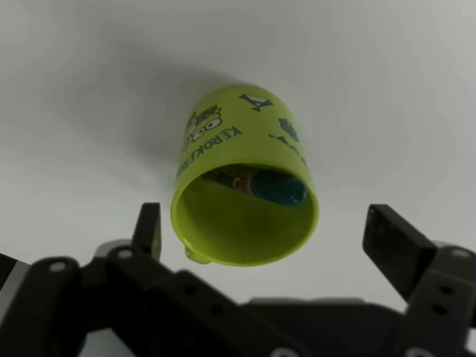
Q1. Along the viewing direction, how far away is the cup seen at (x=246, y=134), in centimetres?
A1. 21.3 centimetres from the camera.

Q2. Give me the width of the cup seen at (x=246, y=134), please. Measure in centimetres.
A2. Maybe 7.5 centimetres.

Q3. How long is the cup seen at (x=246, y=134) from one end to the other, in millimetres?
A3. Probably 121 millimetres.

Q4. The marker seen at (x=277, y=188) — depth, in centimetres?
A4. Close to 19.8 centimetres.

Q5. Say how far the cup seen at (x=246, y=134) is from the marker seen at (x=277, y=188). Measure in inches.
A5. The distance is about 1.4 inches.

